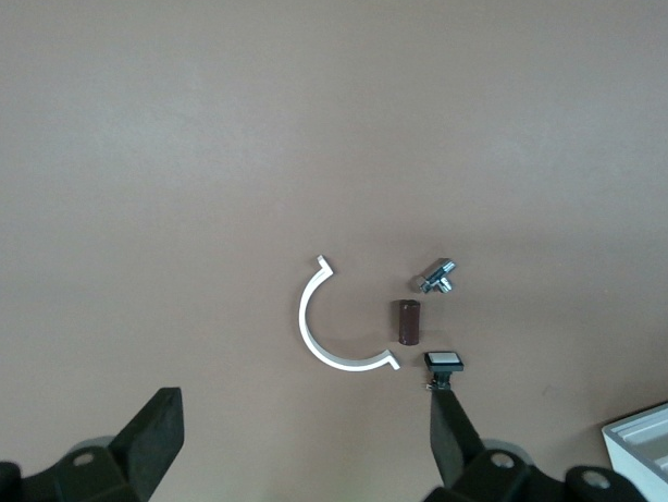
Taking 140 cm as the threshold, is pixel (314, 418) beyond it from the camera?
No
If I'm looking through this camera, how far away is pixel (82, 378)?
62.1 cm
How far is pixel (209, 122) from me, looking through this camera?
56.8 cm
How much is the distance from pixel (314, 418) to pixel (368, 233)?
29.7 cm
